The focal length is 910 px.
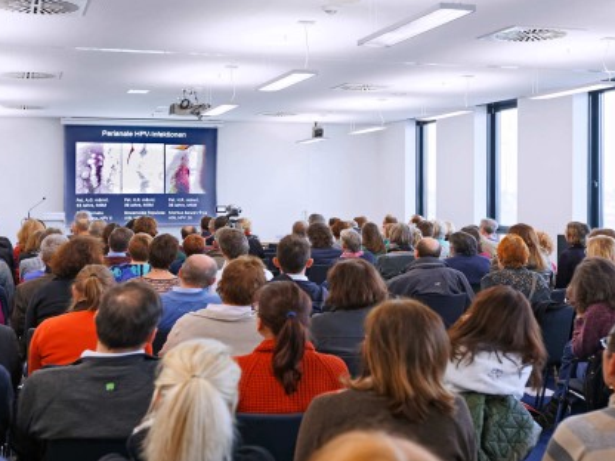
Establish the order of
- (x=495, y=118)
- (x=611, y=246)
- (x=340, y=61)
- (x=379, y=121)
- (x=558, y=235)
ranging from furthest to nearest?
(x=379, y=121), (x=495, y=118), (x=558, y=235), (x=340, y=61), (x=611, y=246)

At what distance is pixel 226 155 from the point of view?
62.0 ft

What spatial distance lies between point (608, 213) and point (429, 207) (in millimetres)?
5602

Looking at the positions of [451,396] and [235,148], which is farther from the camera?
[235,148]

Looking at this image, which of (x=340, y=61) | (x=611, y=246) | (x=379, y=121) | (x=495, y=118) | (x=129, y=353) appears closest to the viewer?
(x=129, y=353)

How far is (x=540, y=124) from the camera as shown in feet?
45.8

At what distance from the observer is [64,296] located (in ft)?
16.3

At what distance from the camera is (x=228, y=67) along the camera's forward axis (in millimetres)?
11072

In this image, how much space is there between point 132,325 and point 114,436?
0.41 metres

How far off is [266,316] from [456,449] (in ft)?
3.51

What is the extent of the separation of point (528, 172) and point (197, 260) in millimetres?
10264

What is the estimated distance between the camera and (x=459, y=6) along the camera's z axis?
5.70 meters

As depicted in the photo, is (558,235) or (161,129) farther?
(161,129)

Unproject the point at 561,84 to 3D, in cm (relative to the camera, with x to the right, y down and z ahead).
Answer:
(359, -206, 1281)

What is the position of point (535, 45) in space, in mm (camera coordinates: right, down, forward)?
(2372, -1926, 9403)

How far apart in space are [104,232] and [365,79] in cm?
495

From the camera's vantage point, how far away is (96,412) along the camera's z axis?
2.77 metres

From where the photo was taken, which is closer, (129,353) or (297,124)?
(129,353)

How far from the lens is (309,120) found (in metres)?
18.8

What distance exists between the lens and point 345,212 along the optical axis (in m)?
20.0

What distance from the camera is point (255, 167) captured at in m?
19.2

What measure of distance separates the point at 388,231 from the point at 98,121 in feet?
33.8

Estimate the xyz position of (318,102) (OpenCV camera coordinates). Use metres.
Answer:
(0.19, -2.12, 15.08)
